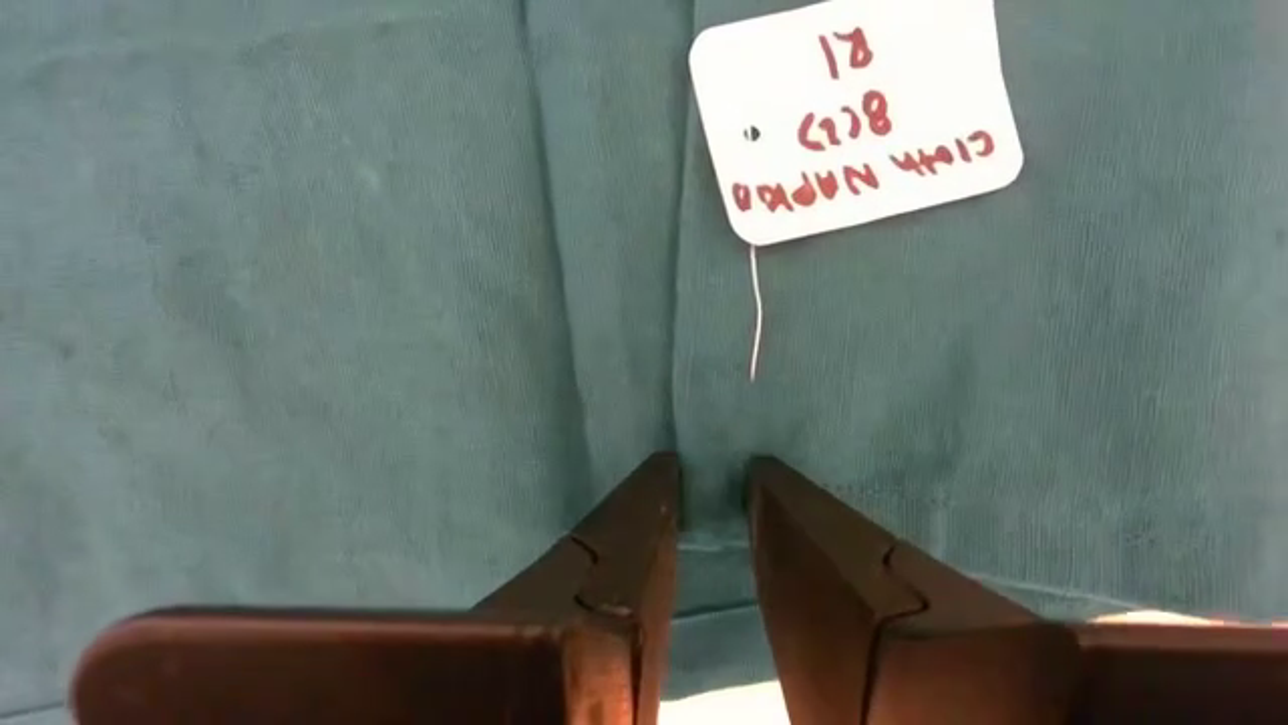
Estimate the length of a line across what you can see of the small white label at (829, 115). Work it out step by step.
Physical size ~ 5.0 cm
Endpoints: (708, 143), (1001, 77)
Size in pixels = sqrt((1001 - 708)**2 + (143 - 77)**2) = 300 px
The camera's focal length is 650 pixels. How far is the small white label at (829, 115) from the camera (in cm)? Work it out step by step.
Depth = focal length * physical size / size in pixels = 650 * 5.0 / 300 = 10.8 cm
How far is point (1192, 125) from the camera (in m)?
0.107
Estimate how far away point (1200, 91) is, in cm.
10.7
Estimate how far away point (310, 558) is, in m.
0.108
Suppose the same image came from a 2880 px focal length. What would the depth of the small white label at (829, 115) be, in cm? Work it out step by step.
Depth = focal length * physical size / size in pixels = 2880 * 5.0 / 300 = 48.0 cm
